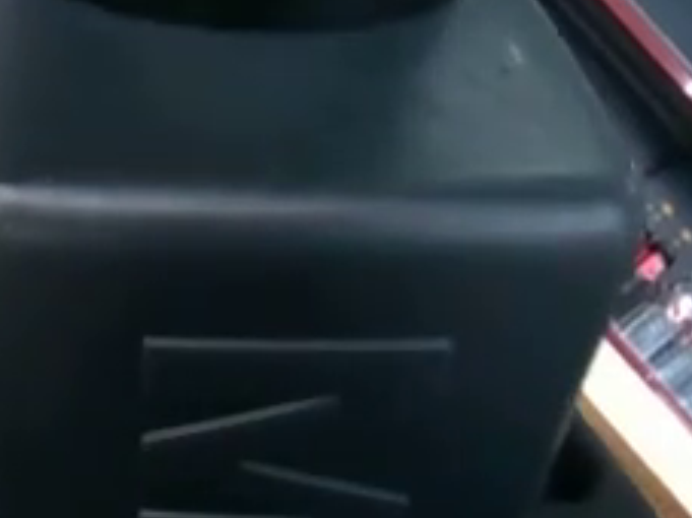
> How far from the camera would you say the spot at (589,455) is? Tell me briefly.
In this image, the depth of the spot at (589,455) is roughly 9.3 cm.
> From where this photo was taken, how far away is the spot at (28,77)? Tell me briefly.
The spot at (28,77) has a depth from the camera of 5.2 cm.
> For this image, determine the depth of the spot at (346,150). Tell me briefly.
The camera sees the spot at (346,150) at a depth of 5.3 cm.
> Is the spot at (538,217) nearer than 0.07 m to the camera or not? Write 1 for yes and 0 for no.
1
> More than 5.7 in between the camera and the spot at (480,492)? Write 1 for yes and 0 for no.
0
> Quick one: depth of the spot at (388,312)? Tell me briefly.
The camera is separated from the spot at (388,312) by 5.5 cm.
